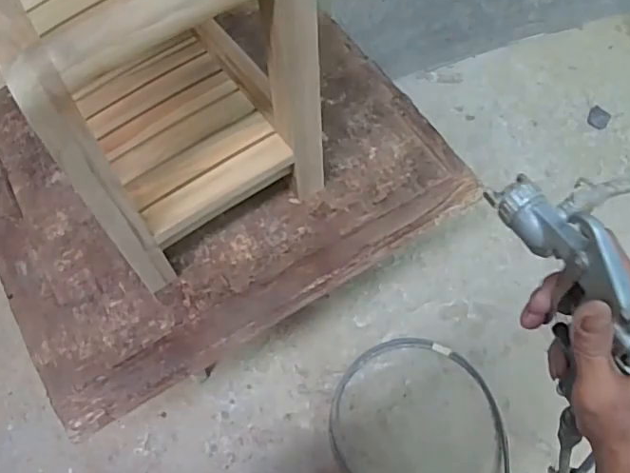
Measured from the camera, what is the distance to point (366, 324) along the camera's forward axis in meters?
1.46

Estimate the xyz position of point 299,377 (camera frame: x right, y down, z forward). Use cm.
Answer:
(-4.0, 34.5, 141.6)

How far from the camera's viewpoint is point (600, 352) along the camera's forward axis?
28.3 cm

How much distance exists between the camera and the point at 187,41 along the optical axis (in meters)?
0.89

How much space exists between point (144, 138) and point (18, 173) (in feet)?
1.08

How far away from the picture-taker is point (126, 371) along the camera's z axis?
783 millimetres

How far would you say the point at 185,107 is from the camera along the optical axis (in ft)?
2.68

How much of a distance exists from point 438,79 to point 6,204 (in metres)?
1.37

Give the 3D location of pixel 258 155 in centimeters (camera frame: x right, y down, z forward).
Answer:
(-7.5, -11.0, 78.2)

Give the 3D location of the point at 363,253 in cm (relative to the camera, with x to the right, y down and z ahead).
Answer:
(6.9, 2.4, 84.6)

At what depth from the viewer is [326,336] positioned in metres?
1.45

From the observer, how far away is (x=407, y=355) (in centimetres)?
141.8

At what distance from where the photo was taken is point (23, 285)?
2.776 feet

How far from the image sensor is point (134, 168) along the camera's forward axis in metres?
0.78

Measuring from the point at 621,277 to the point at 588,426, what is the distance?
0.296ft
